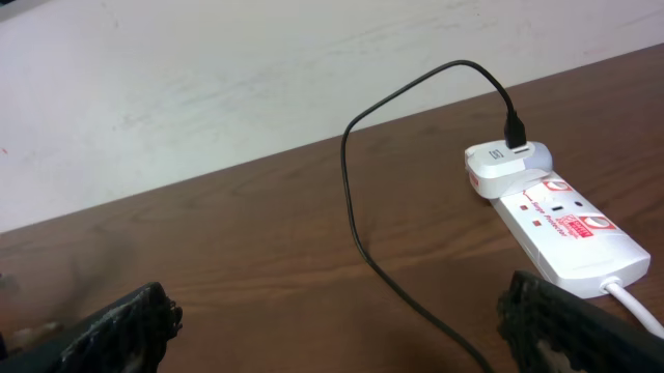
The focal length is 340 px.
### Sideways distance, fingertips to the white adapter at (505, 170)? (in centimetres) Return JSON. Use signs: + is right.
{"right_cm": 15.7}

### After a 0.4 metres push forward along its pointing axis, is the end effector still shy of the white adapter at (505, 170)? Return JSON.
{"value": false}

